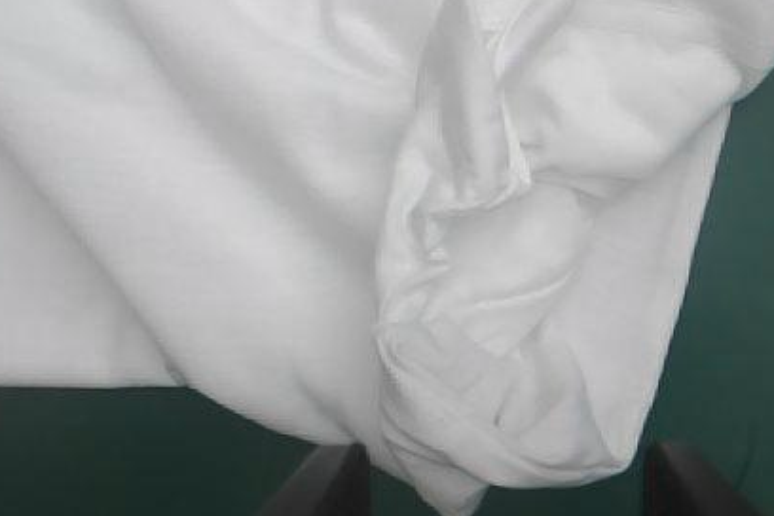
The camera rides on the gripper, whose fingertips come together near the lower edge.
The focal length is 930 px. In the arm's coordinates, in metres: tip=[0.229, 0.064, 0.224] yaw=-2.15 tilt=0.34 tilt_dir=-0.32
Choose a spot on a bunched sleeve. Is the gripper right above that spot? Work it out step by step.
Bunched sleeve: pixel (509, 329)
Where the gripper would land: (533, 371)
Error right in the image ≈ -0.007 m
Error up in the image ≈ 0.011 m
Image right, in the arm's axes = (cos(yaw), sin(yaw)) = (cos(-2.15), sin(-2.15)) = (-0.547, -0.837)
Image up, in the arm's axes = (-sin(yaw), cos(yaw)) = (0.837, -0.547)
Move = error right * image right + error up * image up = -0.007 * (-0.547, -0.837) + 0.011 * (0.837, -0.547) = (0.013, 0.000) m
New position = tip + move = (0.229, 0.064) + (0.013, 0.000) = (0.242, 0.064) m
Distance to move = sqrt(0.013^2 + 0.000^2) = 0.013 m
Lined up (within 0.02 m)? 0.013 < 0.02, so yes
